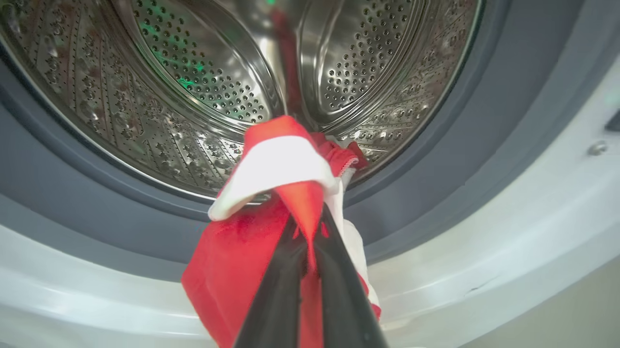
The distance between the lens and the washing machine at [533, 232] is 6.1 inches.
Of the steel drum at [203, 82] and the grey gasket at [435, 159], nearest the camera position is the grey gasket.
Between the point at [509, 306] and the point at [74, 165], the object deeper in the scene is the point at [509, 306].
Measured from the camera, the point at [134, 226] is 7.2 inches away.
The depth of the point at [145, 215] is 7.7 inches.
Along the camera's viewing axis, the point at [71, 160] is 6.6 inches out.
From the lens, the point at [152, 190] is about 8.4 inches away.
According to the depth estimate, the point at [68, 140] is 6.7 inches from the camera.
